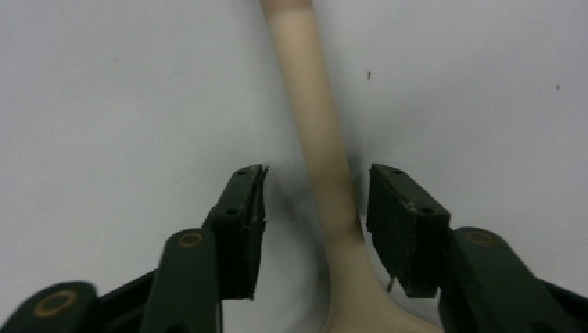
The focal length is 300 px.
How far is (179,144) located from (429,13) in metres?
0.12

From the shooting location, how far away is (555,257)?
145 mm

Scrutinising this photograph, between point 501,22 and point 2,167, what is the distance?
22.6cm

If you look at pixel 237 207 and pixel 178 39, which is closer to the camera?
pixel 237 207

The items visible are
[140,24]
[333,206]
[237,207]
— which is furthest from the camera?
[140,24]

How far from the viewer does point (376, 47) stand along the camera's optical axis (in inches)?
5.01

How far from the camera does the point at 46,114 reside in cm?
13.0

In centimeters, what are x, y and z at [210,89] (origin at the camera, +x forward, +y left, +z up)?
(12.9, 3.6, 3.3)

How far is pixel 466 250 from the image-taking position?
64 mm

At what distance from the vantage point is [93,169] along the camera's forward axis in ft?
0.44

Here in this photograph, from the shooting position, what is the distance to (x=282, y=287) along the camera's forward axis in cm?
14.9

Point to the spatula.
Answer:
(319,149)

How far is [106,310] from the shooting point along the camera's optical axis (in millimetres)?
61

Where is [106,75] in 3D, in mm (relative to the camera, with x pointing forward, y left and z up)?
(127, 80, 39)

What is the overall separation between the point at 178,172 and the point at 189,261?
81 millimetres

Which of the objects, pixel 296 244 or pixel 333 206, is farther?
pixel 296 244

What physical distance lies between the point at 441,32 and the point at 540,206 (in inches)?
3.67

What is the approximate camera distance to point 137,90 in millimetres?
129
